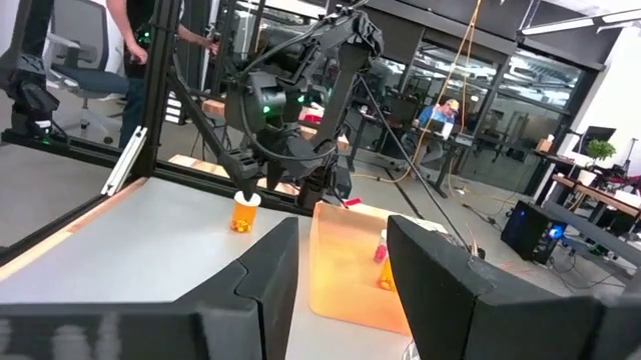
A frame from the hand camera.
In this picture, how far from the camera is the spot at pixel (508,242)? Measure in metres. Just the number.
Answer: 3.3
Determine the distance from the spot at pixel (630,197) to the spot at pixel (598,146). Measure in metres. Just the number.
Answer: 0.5
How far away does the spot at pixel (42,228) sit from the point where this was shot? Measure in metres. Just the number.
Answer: 0.4
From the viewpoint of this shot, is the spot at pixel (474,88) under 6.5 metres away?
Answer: Yes
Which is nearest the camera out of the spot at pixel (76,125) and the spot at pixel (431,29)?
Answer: spot at pixel (76,125)
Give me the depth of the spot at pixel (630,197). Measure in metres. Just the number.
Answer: 2.8
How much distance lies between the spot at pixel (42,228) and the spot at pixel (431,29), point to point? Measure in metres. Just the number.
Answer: 4.7
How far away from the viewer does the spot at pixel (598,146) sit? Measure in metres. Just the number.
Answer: 3.1
